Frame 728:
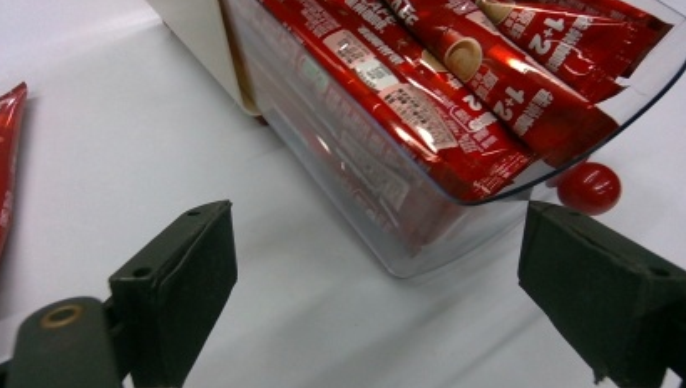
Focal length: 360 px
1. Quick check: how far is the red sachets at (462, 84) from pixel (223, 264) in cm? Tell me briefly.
About 10.4 centimetres, straight-line.
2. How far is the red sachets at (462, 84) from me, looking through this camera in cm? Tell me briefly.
I'd say 13.4 centimetres.
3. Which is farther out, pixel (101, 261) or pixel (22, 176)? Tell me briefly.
That's pixel (22, 176).
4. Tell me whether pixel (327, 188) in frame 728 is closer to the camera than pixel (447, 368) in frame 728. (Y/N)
N
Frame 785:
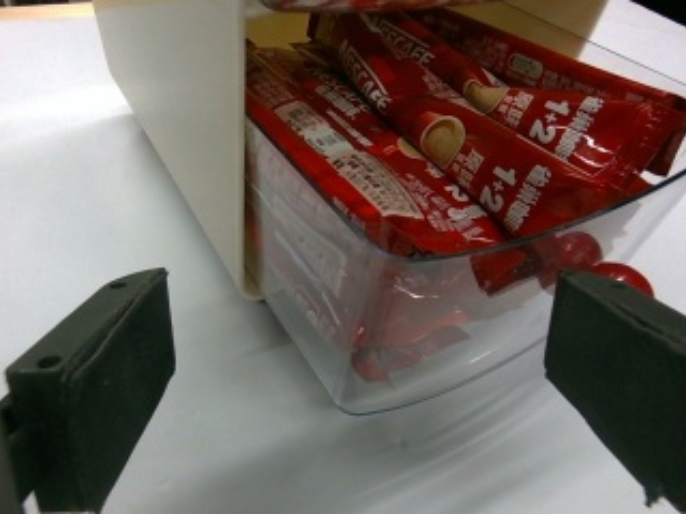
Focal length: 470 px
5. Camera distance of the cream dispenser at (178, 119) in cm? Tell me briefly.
Roughly 13.9 centimetres.
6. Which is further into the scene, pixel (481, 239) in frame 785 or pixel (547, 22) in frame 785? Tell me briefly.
I think pixel (547, 22) in frame 785.
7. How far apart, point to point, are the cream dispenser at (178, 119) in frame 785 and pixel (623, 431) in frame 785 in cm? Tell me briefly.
It comes to 13.4 centimetres.
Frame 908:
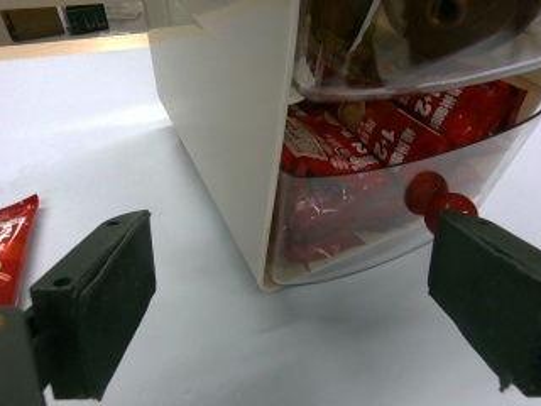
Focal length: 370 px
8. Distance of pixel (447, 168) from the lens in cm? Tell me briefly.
Approximately 13.7 centimetres.
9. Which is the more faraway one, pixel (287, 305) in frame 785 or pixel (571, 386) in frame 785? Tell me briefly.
Pixel (287, 305) in frame 785, I'd say.
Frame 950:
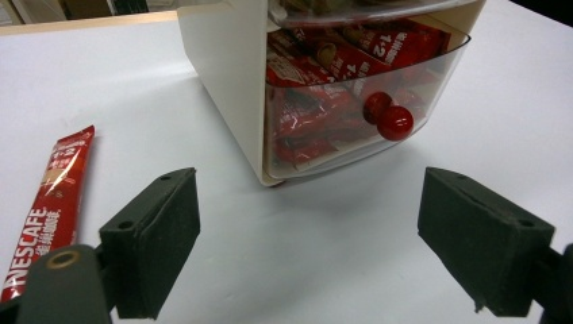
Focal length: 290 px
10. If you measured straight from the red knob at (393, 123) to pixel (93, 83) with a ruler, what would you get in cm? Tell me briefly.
24.7 centimetres or so.
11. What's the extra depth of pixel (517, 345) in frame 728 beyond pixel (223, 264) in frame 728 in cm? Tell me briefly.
The gap is 2.5 centimetres.
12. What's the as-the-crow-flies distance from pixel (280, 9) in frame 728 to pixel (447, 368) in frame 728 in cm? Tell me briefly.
roughly 12.3 centimetres
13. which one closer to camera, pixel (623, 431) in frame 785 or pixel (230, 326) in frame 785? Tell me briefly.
It's pixel (623, 431) in frame 785.
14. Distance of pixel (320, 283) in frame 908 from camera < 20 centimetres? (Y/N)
Y
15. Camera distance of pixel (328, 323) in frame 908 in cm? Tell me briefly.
Roughly 16.0 centimetres from the viewpoint.
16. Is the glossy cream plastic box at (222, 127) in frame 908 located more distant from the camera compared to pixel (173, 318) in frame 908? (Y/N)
N
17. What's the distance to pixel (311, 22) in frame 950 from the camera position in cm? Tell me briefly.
10.2 centimetres, roughly.
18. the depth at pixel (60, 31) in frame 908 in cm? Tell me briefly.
It's about 188.0 centimetres away.
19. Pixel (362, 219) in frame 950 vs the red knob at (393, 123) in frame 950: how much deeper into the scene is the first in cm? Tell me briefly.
Estimated 3.0 centimetres.
